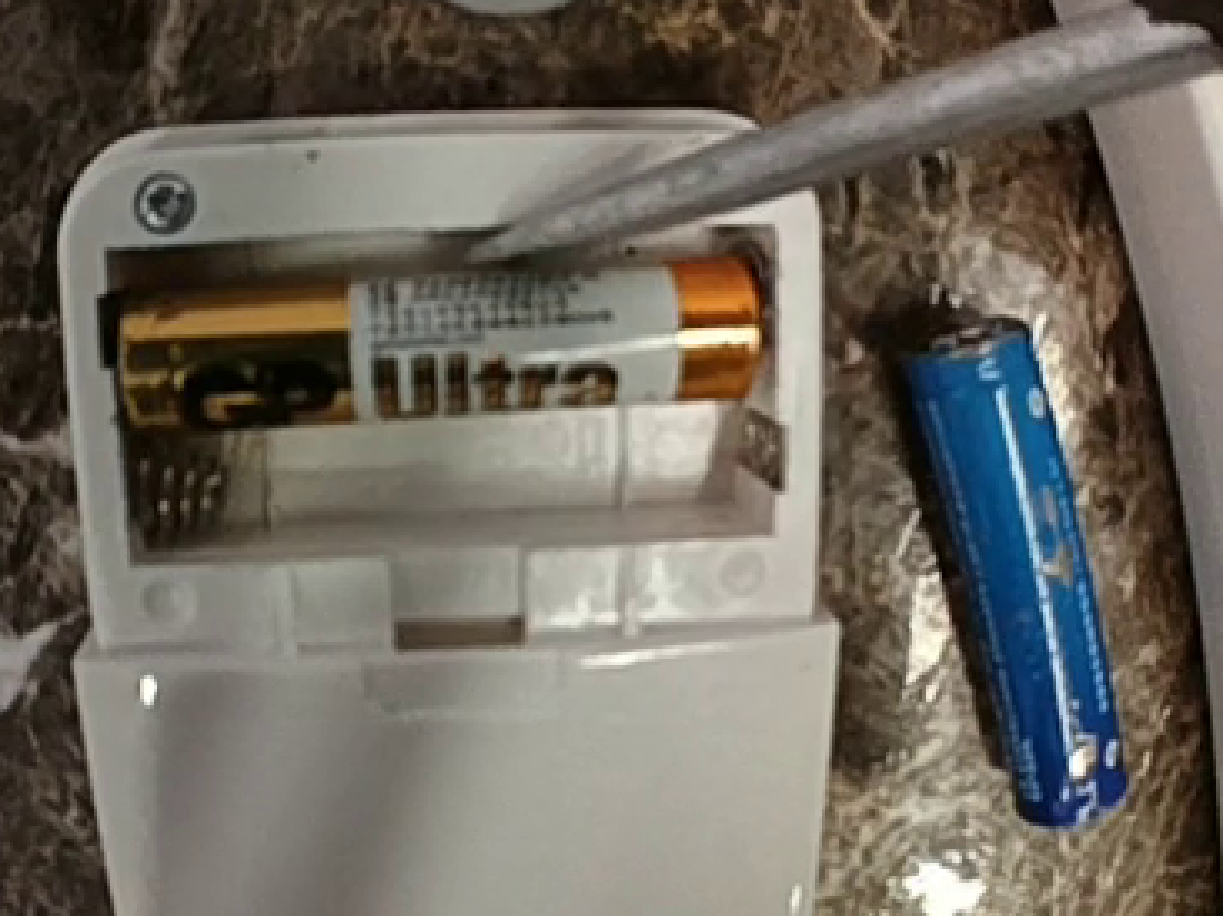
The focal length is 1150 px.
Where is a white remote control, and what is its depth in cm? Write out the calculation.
Pixel: (452, 820)
Opposite edges: (83, 706), (837, 672)
Size in the image = √((837 - 83)² + (706 - 672)²) = 755 px
Actual size ≈ 5.3 cm
Distance = focal length · actual size / size in the image = 1150 · 5.3 / 755 = 8.1 cm
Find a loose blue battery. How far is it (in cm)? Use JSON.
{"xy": [1017, 559], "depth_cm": 8.0}
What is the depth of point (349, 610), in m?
0.08
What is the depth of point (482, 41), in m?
0.09
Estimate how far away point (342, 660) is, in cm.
7.6
